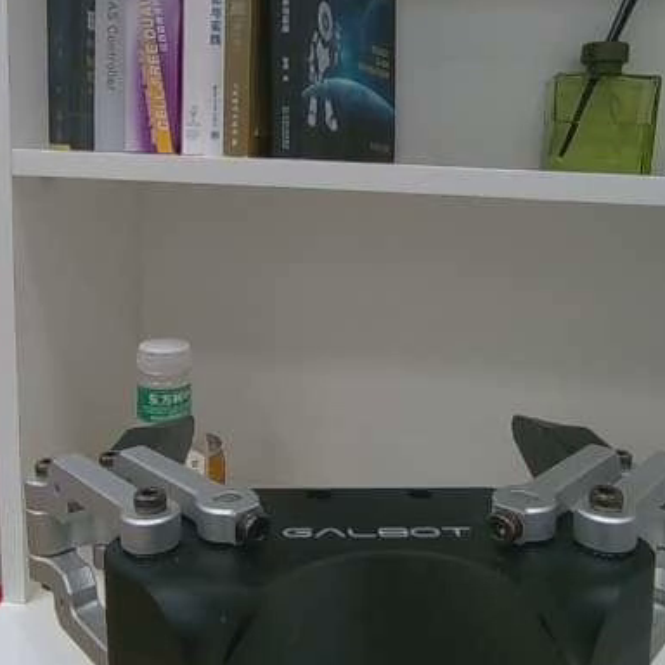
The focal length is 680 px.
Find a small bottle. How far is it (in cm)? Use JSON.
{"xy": [615, 134], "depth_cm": 58.7}
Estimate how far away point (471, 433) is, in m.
0.679
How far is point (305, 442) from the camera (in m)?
0.699
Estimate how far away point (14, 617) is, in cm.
48.4
